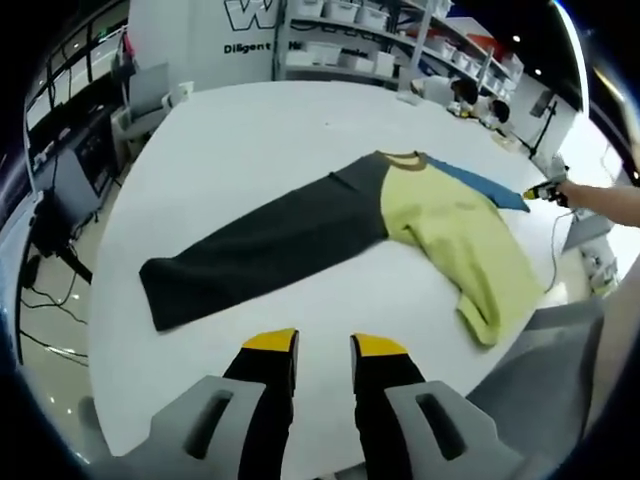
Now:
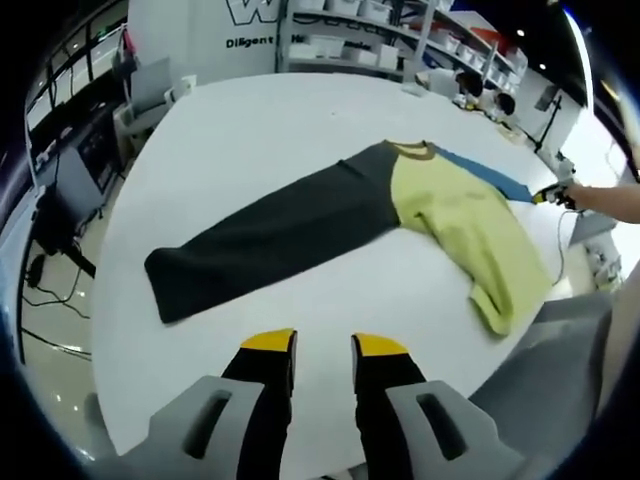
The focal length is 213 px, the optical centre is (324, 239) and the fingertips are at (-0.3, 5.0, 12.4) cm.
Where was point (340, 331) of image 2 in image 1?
[337, 335]
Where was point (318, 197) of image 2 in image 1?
[311, 209]
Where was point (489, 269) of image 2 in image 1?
[476, 281]
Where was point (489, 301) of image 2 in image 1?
[476, 312]
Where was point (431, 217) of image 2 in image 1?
[419, 230]
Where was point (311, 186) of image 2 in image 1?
[302, 199]
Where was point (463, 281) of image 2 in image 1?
[451, 292]
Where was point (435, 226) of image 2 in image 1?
[423, 238]
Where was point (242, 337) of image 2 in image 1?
[243, 338]
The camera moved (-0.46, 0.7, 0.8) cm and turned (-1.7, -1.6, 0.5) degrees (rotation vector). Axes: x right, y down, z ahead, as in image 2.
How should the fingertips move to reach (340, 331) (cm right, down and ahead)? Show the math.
Match in image 1: (337, 335)
Lens distortion: small
Corrected for the turn = (337, 335) rotated by (1.7, 1.6, -0.5) degrees = (344, 328)
Parallax in x = 344 - 340 = 4 px, too small to triangulate
Estimated depth ~ 18.6 cm
Right of the camera ~ 1.5 cm
Down from the camera ~ 8.6 cm
From the fingertips = (right, down, depth) - fingertips = (1.5, 8.6, 18.6) - (-0.3, 5.0, 12.4) = (1.8, 3.6, 6.2) cm
Would the fingertips close on that exact spot? no
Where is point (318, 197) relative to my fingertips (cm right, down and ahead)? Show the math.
Match in image 1: (311, 209)
Lens distortion: small
Corrected for the turn = (311, 209) rotated by (1.7, 1.6, -0.5) degrees = (317, 203)
Parallax in y = 203 - 197 = 6 px, too small to triangulate
Estimated depth ~ 27.8 cm
Right of the camera = (x - centre x) * depth / focal length = (318 - 324) * 27.8 / 213 = -0.8 cm
Down from the camera = (y - centre y) * depth / focal length = (197 - 239) * 27.8 / 213 = -5.5 cm
From the fingertips = (right, down, depth) - fingertips = (-0.8, -5.5, 27.8) - (-0.3, 5.0, 12.4) = (-0.5, -10.5, 15.4) cm
Would the fingertips close on that exact spot? no
